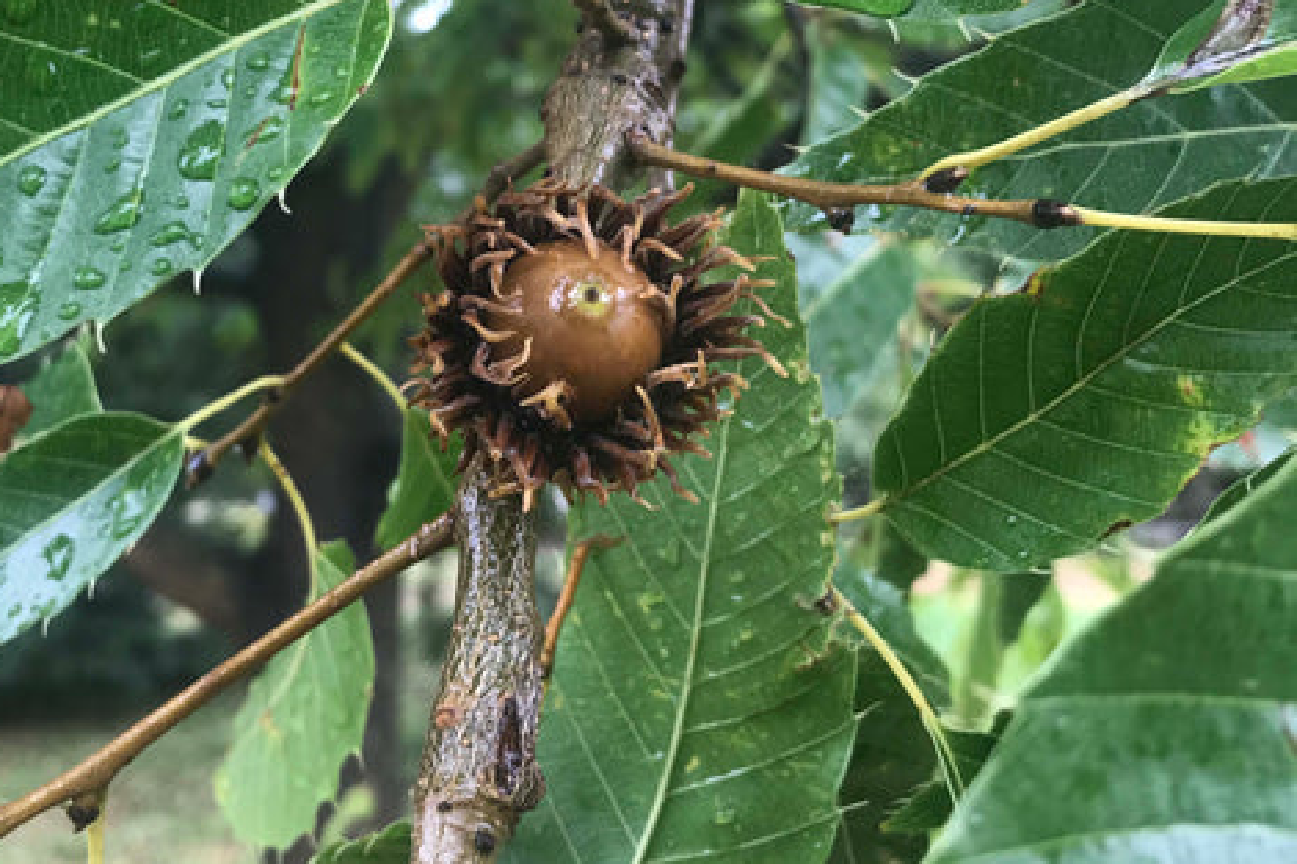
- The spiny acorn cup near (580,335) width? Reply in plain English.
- 37 mm, roughly.
